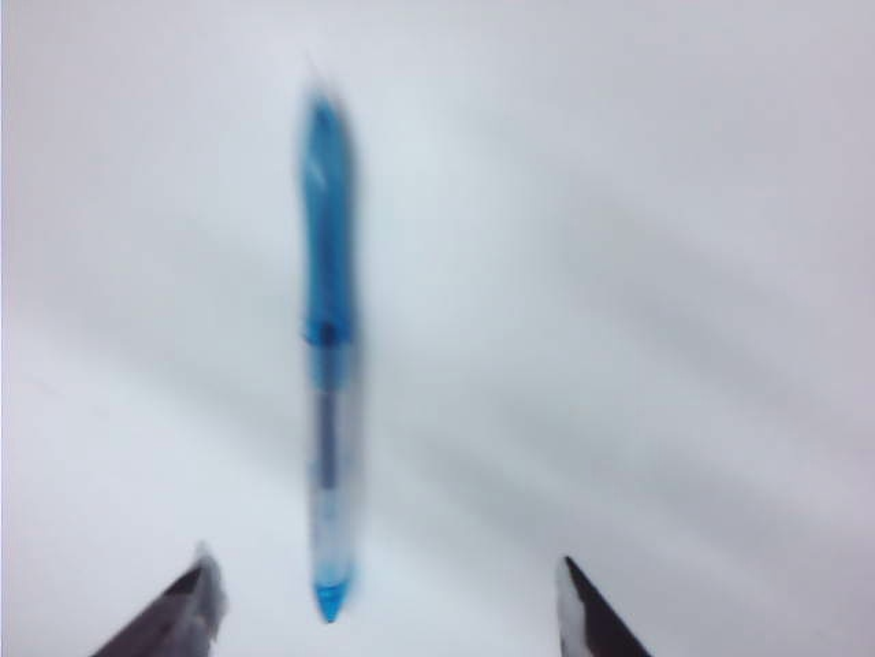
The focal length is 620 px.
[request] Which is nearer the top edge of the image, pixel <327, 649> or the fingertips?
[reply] The fingertips.
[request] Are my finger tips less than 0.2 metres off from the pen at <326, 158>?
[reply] Yes.
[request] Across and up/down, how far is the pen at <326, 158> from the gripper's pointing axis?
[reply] 0.019 metres to the left, 0.041 metres up.
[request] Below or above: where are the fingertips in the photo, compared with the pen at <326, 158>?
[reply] Below.
